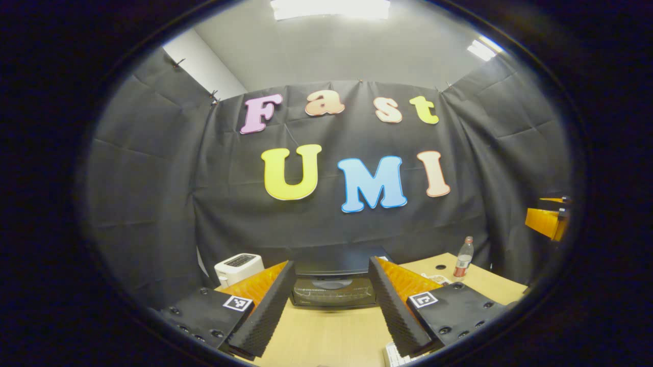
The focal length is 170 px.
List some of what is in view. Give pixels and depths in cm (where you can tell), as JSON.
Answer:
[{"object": "white toaster", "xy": [237, 268], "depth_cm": 49.2}, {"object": "plastic bottle", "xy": [462, 263]}, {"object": "electric oven", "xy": [334, 285], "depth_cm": 38.7}, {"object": "counter", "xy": [326, 336]}]

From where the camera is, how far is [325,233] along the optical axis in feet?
2.737

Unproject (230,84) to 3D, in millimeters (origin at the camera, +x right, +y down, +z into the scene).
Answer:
(-1444, -1741, 1660)

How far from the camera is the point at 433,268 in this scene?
578 mm

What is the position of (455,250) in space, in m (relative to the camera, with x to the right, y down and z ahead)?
(0.825, 0.461, 0.722)

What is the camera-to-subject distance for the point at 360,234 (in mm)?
823

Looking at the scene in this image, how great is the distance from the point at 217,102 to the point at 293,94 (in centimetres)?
70.6

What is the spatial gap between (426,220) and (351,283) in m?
0.652

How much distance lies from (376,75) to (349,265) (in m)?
2.480

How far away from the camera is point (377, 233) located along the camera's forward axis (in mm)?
817

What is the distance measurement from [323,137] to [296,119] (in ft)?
0.813

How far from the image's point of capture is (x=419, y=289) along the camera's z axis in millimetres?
74

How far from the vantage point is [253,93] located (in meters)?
1.049

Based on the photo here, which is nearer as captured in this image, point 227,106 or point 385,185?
point 385,185

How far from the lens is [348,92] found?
39.77 inches

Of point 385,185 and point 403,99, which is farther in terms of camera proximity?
point 403,99

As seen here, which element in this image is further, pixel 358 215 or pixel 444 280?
pixel 358 215

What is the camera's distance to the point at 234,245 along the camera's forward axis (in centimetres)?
82.0
